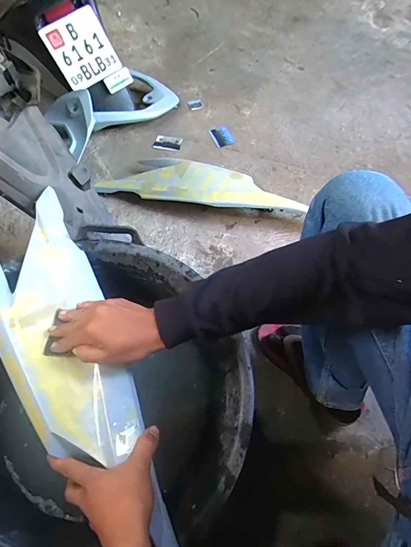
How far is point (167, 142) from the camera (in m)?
1.054
